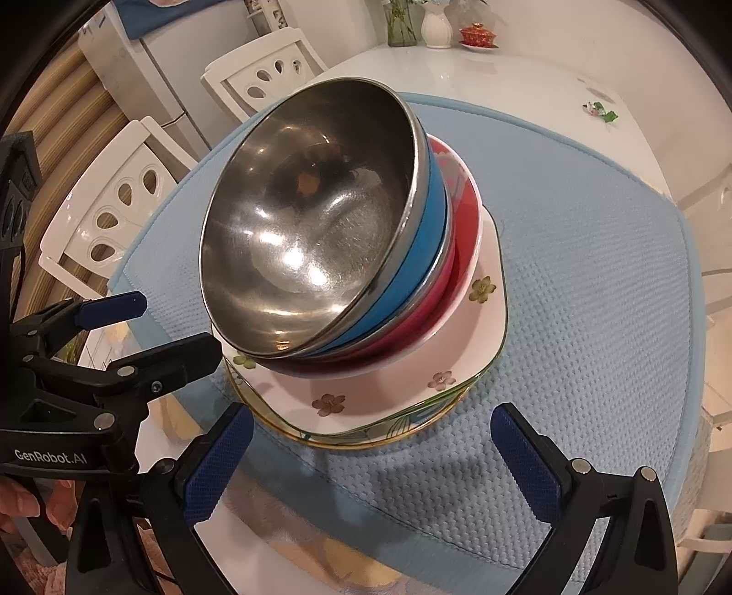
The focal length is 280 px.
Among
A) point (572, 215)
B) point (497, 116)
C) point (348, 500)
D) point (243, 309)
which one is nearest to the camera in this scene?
point (243, 309)

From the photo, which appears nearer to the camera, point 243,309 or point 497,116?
point 243,309

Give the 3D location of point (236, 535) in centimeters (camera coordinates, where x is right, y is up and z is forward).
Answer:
(-10.4, -17.1, 16.0)

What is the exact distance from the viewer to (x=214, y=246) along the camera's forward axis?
124 mm

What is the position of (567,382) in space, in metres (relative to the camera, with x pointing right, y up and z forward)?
(0.139, -0.043, 0.158)

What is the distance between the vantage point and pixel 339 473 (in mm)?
168

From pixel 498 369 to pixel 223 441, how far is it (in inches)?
6.51

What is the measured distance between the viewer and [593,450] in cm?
13.4

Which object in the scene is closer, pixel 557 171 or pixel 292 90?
pixel 557 171

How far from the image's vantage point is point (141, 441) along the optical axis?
205 millimetres

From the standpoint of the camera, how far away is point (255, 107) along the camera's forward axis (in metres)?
0.49

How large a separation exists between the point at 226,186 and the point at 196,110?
1072mm

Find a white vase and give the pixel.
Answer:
(436, 27)

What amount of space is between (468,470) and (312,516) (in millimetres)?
109

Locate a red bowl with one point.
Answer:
[457,247]

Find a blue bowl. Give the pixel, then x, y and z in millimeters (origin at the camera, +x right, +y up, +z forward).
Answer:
(411, 256), at (13, 19, 81)

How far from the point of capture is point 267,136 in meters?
0.11

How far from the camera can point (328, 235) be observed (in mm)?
133

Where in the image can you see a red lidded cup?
(478, 34)

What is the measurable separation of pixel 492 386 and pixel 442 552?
0.389 ft

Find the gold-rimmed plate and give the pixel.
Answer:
(403, 428)

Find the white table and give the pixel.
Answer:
(503, 73)

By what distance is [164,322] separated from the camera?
0.809ft
